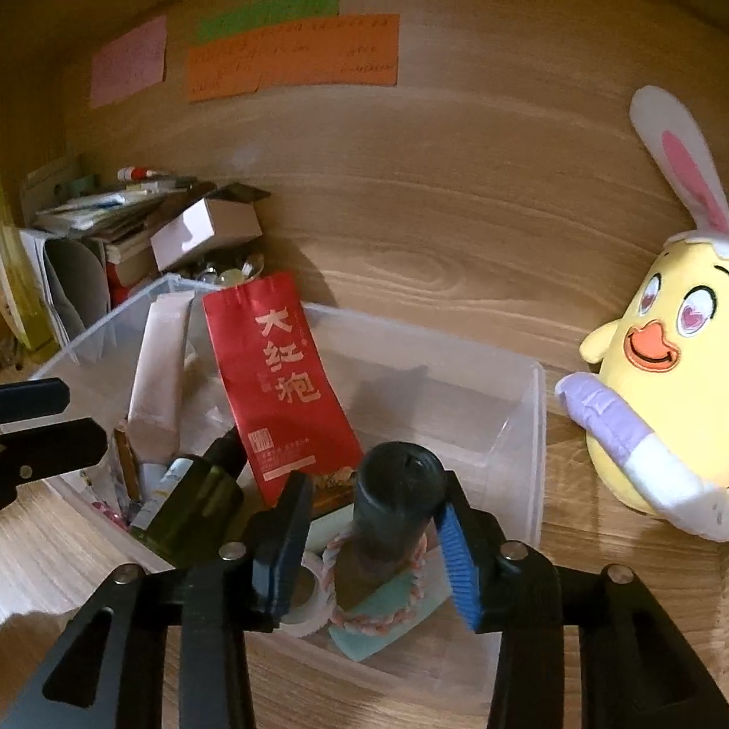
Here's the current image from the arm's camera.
> Suppose the picture is mirrored top-to-bottom. Is the red tea packet @ (282,377) then to the left or right of the dark-capped bottle @ (392,514)?
left
> Looking through the camera, which side of the dark-capped bottle @ (392,514) does the red tea packet @ (282,377) not sit on, right or left?
right
> Which half of the photo would you search to find the dark spray bottle @ (193,495), right or left?
left
> In a depth image where larger numbers mean farther from the camera, which would have the smaller value, the red tea packet @ (282,377) or the dark-capped bottle @ (392,514)?
the dark-capped bottle
